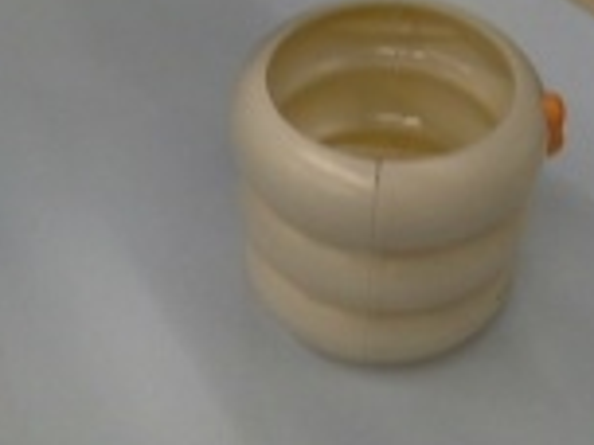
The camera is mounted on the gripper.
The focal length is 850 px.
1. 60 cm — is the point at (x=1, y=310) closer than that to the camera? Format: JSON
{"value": true}
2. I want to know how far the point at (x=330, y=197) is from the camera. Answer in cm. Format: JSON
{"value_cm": 24.4}
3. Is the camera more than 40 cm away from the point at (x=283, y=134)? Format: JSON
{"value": false}
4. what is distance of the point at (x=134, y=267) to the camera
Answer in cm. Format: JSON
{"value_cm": 34.3}
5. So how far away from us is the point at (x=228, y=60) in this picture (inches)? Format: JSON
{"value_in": 16.7}
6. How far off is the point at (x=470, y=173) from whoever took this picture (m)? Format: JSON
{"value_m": 0.242}
